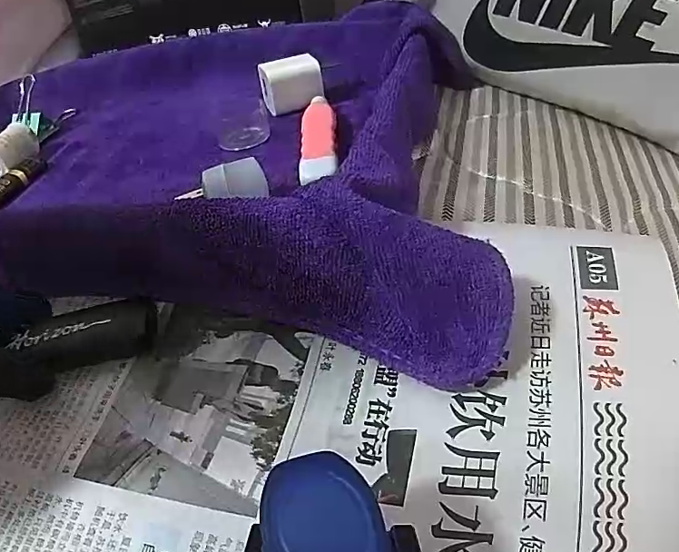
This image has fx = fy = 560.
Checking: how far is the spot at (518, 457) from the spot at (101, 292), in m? 0.160
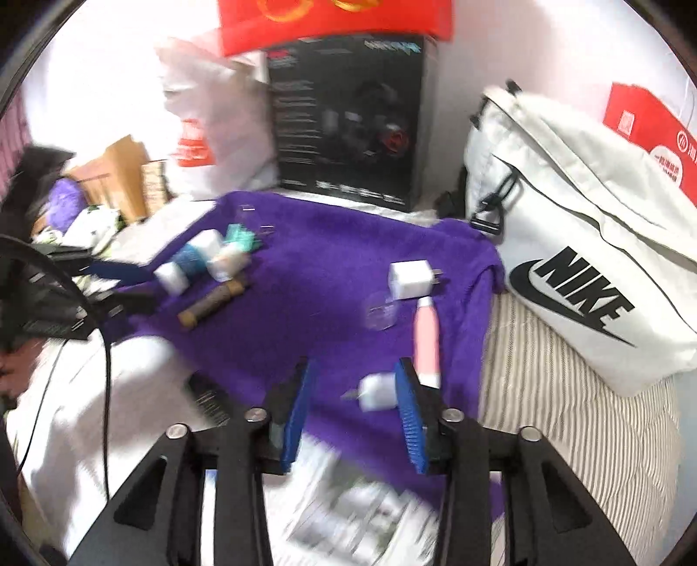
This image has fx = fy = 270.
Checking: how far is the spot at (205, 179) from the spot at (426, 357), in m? 0.392
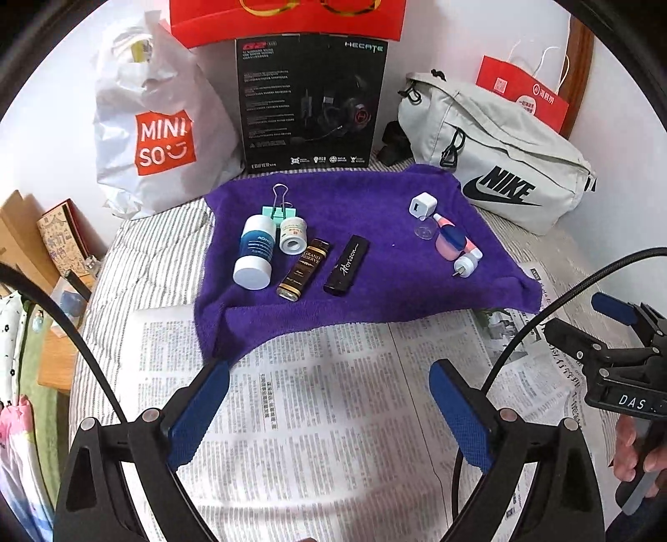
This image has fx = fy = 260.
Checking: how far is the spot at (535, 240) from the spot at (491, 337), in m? 0.266
